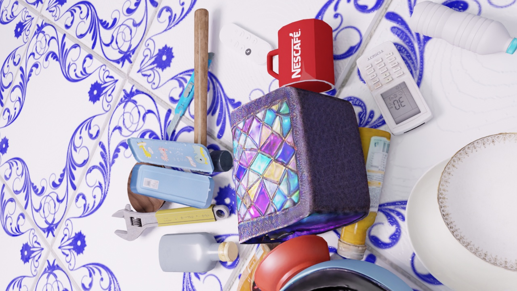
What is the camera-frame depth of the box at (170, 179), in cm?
71.0
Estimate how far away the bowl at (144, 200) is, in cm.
77.8
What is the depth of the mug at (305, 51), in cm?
60.3
